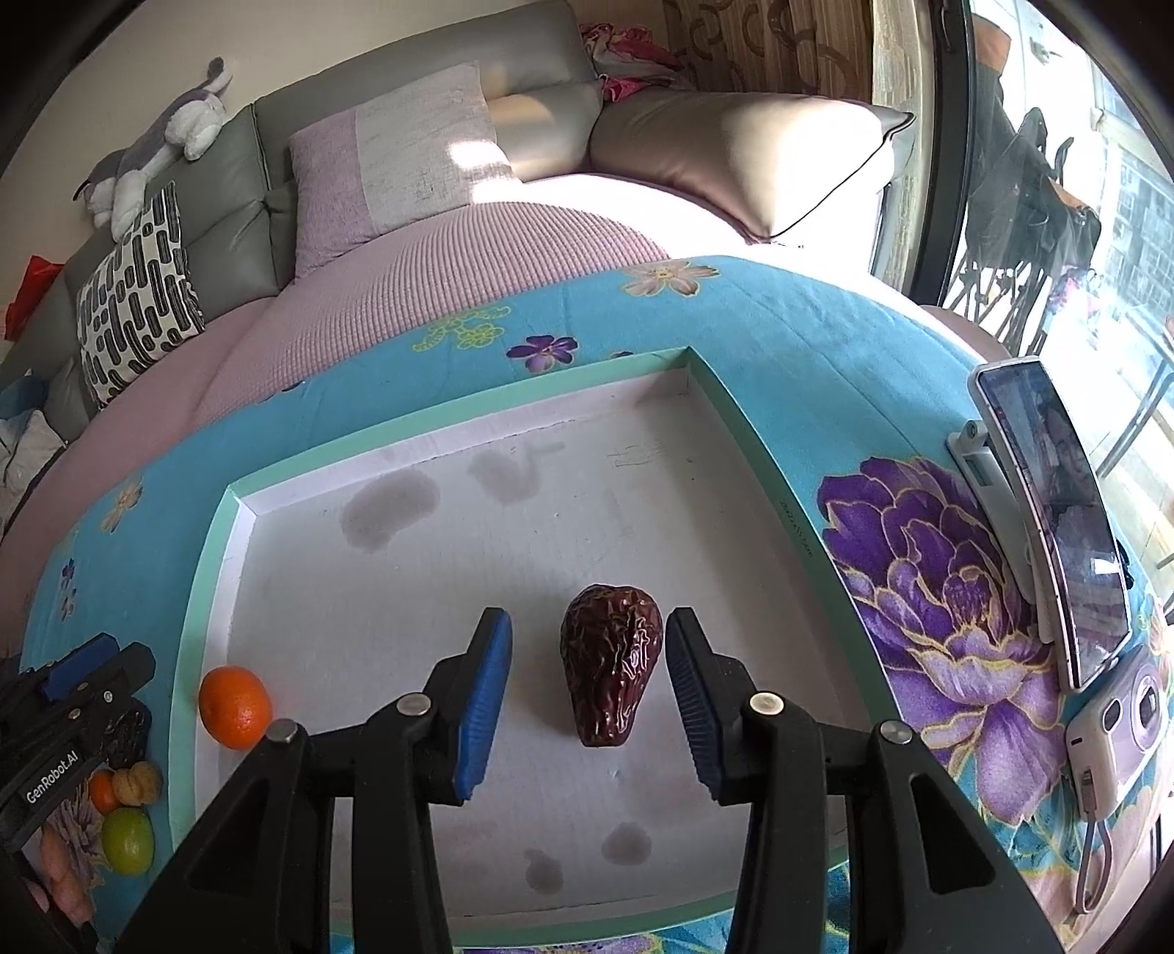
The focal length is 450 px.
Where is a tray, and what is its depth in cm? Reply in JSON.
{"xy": [352, 564], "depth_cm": 20.6}
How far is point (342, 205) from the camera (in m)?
0.54
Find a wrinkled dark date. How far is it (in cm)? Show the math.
Pixel: (613, 630)
Endpoints: (564, 665), (654, 665)
Span in the image = 654 - 564 = 90 px
True span ~ 2.9 cm
Distance = focal length * true span / span in the image = 450 * 2.9 / 90 = 14.5 cm
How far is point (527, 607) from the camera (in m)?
0.18
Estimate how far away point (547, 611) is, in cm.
17.8
